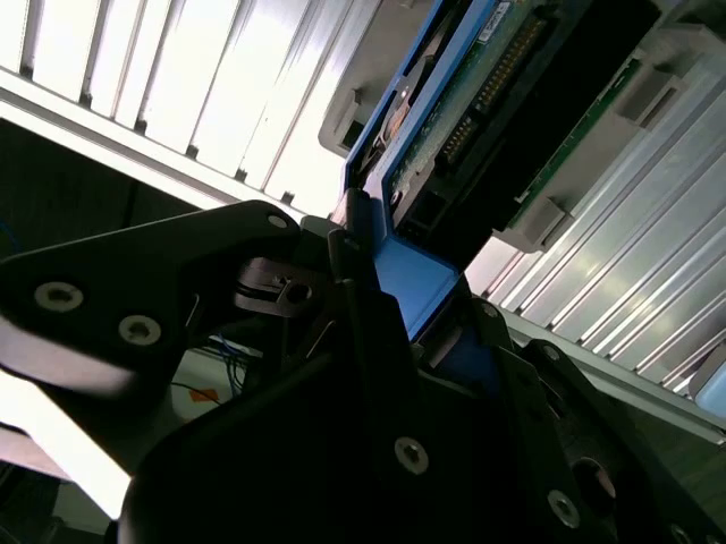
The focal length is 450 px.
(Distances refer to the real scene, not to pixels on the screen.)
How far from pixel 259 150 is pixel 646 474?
0.313 m

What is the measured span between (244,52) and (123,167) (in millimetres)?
130

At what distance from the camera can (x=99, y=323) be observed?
2.59 inches

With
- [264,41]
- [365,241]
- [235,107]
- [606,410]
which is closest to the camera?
[606,410]

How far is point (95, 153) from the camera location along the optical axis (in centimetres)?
33.6

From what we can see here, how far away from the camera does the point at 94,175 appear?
1.157 m

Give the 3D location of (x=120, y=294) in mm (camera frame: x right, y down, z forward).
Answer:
(-39, 4, 72)

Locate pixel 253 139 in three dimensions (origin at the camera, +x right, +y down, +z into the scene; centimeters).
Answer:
(-8.1, -9.7, 33.5)

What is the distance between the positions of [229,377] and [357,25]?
1.216 m

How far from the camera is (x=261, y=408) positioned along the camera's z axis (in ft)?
0.226

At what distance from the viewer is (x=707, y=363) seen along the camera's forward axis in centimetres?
43.2

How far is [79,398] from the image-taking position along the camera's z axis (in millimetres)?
66

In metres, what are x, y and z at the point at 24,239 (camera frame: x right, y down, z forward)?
(-0.966, -0.085, 1.269)

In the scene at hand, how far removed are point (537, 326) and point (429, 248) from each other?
34.0cm

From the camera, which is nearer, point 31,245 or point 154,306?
point 154,306

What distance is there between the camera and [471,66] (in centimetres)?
13.0

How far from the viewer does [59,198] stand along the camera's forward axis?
1.196 metres

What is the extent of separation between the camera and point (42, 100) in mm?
317

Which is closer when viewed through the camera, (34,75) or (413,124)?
(413,124)

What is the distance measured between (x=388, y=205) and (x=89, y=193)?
1.288 metres

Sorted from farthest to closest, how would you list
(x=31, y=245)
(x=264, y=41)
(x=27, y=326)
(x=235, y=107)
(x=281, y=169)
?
(x=31, y=245) > (x=281, y=169) > (x=235, y=107) > (x=264, y=41) > (x=27, y=326)

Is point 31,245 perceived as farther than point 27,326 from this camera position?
Yes
